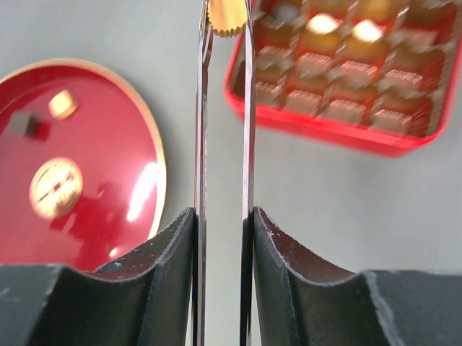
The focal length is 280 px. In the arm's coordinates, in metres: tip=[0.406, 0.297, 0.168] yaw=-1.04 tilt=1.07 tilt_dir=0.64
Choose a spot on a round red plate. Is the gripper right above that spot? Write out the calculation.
Round red plate: pixel (110, 136)
Spot straight below the gripper: (253, 221)
Gap right in the picture ≈ -0.169 m
Gap up in the picture ≈ 0.100 m
Picture right, in the arm's axes = (cos(yaw), sin(yaw)) = (cos(-1.04), sin(-1.04)) = (0.506, -0.862)
Picture up, in the arm's axes = (-sin(yaw), cos(yaw)) = (0.862, 0.506)
Move = gap right × picture right + gap up × picture up = -0.169 × (0.506, -0.862) + 0.100 × (0.862, 0.506) = (0.001, 0.196) m
Goal = tip + move = (0.406, 0.297) + (0.001, 0.196) = (0.407, 0.493) m
Length of the move = √(0.001² + 0.196²) = 0.196 m
Lined up (within 0.02 m)? 0.196 ≥ 0.02, so no
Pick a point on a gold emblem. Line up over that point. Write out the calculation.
Gold emblem: pixel (55, 191)
Spot straight below the gripper: (253, 221)
Gap right in the picture ≈ -0.239 m
Gap up in the picture ≈ 0.036 m
Picture right, in the arm's axes = (cos(yaw), sin(yaw)) = (cos(-1.04), sin(-1.04)) = (0.506, -0.862)
Picture up, in the arm's axes = (-sin(yaw), cos(yaw)) = (0.862, 0.506)
Move = gap right × picture right + gap up × picture up = -0.239 × (0.506, -0.862) + 0.036 × (0.862, 0.506) = (-0.090, 0.224) m
Goal = tip + move = (0.406, 0.297) + (-0.090, 0.224) = (0.316, 0.521) m
Length of the move = √((-0.090)² + 0.224²) = 0.241 m
Lined up before moving (within 0.02 m)? 0.241 ≥ 0.02, so no
